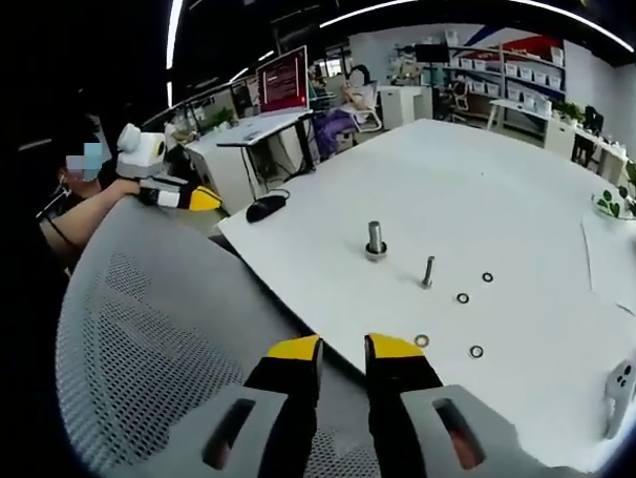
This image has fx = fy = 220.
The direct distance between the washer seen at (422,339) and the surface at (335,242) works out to 24.1 centimeters.
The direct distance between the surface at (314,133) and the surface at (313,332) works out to 243.1 centimeters.
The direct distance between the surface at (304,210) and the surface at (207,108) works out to 563.7 centimeters.
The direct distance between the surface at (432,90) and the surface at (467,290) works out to 447.7 centimeters.
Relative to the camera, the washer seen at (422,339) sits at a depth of 24.0 centimeters.
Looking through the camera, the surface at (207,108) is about 430.7 centimeters away.
